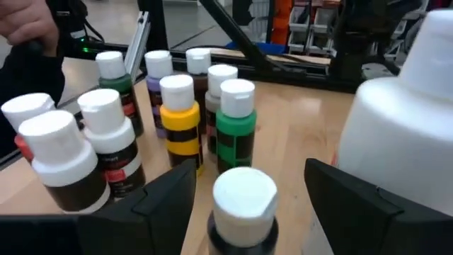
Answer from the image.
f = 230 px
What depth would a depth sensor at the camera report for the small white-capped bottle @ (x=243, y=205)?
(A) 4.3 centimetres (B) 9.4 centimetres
B
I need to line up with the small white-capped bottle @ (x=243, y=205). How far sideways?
0.4 centimetres to the left
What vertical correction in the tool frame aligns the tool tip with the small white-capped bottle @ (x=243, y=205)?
0.7 centimetres down
